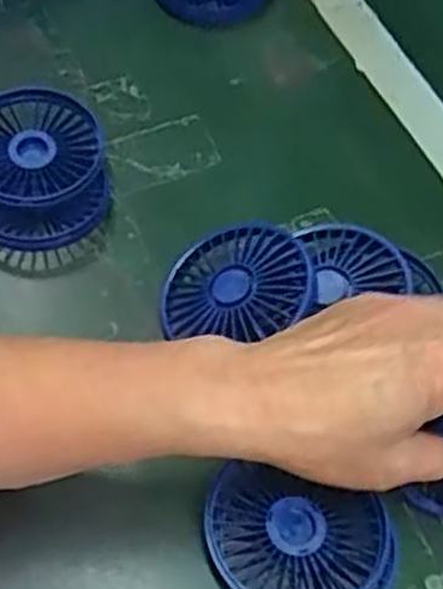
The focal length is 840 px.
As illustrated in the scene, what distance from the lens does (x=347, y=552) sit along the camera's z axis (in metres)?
0.406

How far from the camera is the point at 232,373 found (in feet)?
1.111

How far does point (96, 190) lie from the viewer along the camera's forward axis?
19.89 inches

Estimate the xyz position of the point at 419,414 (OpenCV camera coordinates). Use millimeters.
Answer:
(78, 48, 338)

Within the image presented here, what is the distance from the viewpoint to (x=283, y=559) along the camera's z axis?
40.1cm

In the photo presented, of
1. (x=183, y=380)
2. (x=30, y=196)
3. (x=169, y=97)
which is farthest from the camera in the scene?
(x=169, y=97)

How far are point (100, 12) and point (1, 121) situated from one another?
133 millimetres

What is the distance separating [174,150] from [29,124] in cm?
9.3

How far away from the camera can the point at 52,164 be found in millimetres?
511

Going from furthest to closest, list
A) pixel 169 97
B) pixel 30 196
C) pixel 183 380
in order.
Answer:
1. pixel 169 97
2. pixel 30 196
3. pixel 183 380

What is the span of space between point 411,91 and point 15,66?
0.871 feet

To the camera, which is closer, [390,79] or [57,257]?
[57,257]

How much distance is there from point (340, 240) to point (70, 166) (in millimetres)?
169

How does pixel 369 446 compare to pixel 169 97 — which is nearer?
pixel 369 446

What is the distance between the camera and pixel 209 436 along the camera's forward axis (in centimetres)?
33.2

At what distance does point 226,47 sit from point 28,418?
0.358m

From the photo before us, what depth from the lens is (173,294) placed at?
1.564 feet

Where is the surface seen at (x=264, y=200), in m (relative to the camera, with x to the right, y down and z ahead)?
(0.027, -0.059, 0.542)

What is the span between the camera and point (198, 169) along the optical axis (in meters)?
0.540

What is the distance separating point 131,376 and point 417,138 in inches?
12.44

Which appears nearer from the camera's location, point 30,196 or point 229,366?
point 229,366

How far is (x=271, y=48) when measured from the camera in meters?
0.594

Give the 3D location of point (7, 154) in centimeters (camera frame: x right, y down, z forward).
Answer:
(-13.0, -8.5, 50.6)
